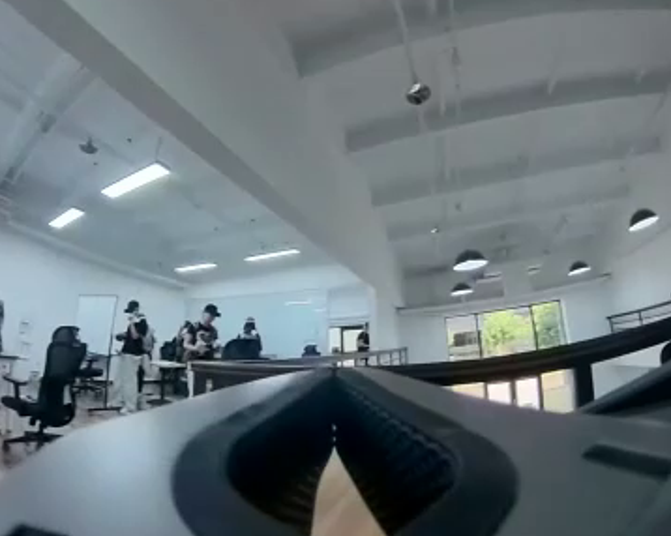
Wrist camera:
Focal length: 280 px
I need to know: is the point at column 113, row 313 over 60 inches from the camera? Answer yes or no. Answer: yes
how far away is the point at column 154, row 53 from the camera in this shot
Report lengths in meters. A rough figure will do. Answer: roughly 0.89 meters
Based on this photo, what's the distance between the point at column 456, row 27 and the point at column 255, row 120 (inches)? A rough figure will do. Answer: roughly 74 inches
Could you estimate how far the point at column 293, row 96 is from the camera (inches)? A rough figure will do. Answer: roughly 86 inches
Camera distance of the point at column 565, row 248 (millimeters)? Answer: roughly 5366 millimeters
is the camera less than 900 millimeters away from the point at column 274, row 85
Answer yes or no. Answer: no
